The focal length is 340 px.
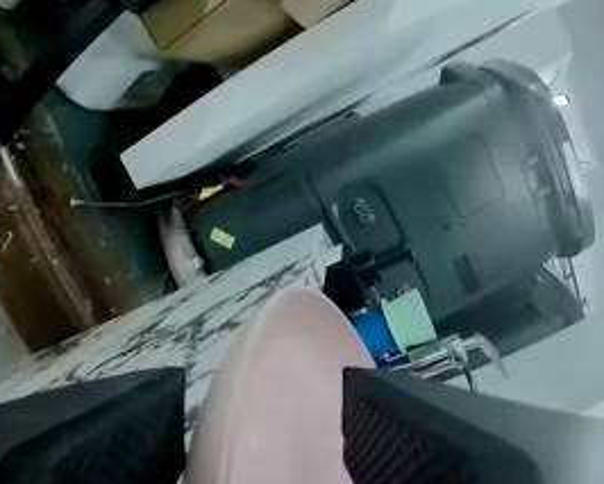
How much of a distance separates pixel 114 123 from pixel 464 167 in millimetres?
972

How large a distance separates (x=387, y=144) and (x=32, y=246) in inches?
31.77

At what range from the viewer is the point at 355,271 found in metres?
0.411

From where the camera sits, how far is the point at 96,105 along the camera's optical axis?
33.02 inches

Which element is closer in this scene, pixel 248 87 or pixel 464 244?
pixel 248 87

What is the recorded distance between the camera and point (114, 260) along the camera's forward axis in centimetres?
72.8

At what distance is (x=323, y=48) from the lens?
609 millimetres

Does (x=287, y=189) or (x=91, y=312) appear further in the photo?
(x=287, y=189)

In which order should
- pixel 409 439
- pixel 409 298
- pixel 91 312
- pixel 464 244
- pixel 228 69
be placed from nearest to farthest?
pixel 409 439 < pixel 409 298 < pixel 91 312 < pixel 228 69 < pixel 464 244

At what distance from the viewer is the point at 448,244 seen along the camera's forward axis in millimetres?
782

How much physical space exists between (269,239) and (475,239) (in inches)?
19.32

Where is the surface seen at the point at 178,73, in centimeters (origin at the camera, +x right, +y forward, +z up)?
(-44.8, 110.6, 61.5)

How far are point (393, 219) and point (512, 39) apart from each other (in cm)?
151.4

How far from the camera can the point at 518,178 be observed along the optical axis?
0.718m

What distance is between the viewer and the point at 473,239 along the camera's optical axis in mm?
774

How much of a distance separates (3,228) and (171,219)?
0.411 meters

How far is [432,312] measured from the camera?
2.799ft

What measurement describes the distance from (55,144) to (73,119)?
0.417 feet

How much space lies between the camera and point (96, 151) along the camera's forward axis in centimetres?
80.0

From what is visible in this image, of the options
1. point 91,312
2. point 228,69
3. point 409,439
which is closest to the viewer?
point 409,439

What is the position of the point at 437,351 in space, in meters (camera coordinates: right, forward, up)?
(0.181, 0.443, -0.147)

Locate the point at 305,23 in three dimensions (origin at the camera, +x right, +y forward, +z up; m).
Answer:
(0.014, 0.573, 0.412)

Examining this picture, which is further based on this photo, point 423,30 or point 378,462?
point 423,30
